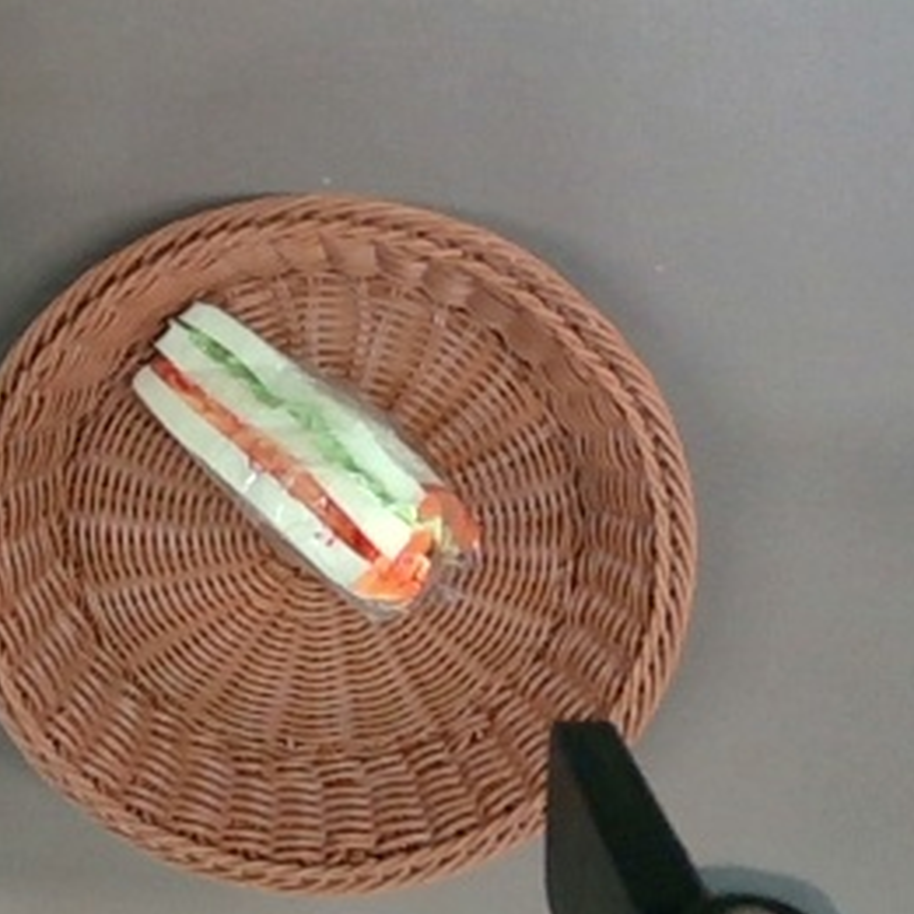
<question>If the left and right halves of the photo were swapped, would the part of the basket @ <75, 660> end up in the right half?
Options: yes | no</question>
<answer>yes</answer>
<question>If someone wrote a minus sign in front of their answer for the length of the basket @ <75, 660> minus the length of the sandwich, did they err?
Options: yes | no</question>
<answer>yes</answer>
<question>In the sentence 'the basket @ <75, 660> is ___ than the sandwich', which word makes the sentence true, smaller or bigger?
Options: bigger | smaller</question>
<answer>bigger</answer>
